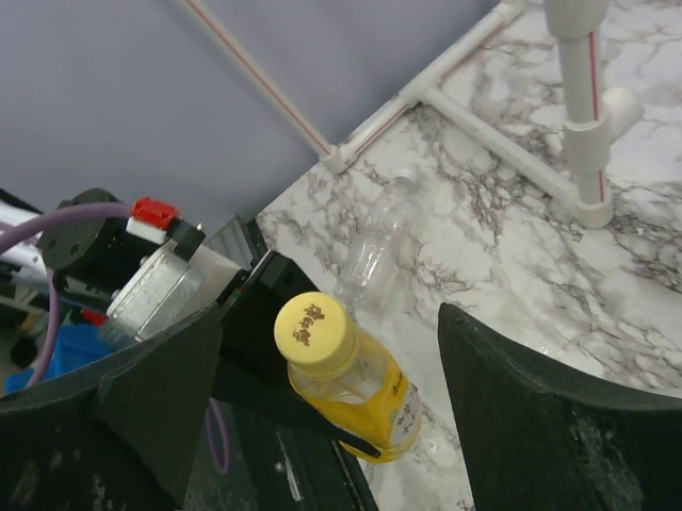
Which one is farther, camera-wise: the spot at pixel x=376, y=64 or the spot at pixel x=404, y=268? Answer: The spot at pixel x=376, y=64.
From where this photo was taken, how far away is the spot at pixel x=49, y=146, in cm? Roughly is fine. Answer: Around 61 centimetres.
Farther one, the spot at pixel x=504, y=129 or the spot at pixel x=391, y=143? Answer: The spot at pixel x=391, y=143.
So how far away from us is the spot at pixel x=320, y=182 in this picture, in cm? Roughly is fine. Answer: Around 75 centimetres.
what is distance between the spot at pixel x=488, y=431 and the spot at pixel x=320, y=182
[cm] Roughly is fine. Answer: Around 68 centimetres.
